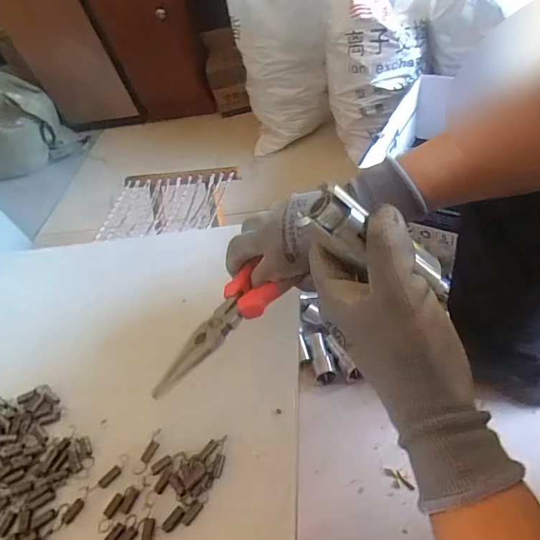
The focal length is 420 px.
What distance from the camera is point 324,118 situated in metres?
1.25

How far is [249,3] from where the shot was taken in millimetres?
996

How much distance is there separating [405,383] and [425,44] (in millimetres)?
967

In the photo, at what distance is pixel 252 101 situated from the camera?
122.2 centimetres

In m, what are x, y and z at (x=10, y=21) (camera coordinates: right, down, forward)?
(-0.748, -0.725, 1.208)

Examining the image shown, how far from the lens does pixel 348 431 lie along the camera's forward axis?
776 millimetres

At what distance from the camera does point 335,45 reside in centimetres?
94.3

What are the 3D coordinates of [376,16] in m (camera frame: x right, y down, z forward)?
(0.237, -0.567, 0.856)

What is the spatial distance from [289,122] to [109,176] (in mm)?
759

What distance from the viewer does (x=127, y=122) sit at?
1599mm

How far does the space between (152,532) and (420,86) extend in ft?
3.21

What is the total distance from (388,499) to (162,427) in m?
0.48

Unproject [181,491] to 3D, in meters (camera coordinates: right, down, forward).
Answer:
(-0.067, 0.170, 0.355)

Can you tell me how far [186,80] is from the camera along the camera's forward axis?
1.45 meters

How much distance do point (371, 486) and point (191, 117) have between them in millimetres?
1374

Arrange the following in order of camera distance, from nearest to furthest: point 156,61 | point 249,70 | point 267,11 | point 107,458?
point 107,458 → point 267,11 → point 249,70 → point 156,61

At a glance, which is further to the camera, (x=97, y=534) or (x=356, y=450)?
(x=356, y=450)

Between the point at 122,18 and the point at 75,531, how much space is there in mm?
1308

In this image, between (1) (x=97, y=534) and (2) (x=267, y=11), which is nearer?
(1) (x=97, y=534)

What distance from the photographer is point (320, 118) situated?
4.078 ft

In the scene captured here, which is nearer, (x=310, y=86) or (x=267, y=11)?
(x=267, y=11)

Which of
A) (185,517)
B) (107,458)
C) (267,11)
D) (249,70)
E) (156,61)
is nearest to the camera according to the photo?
(185,517)

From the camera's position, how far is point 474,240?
451mm
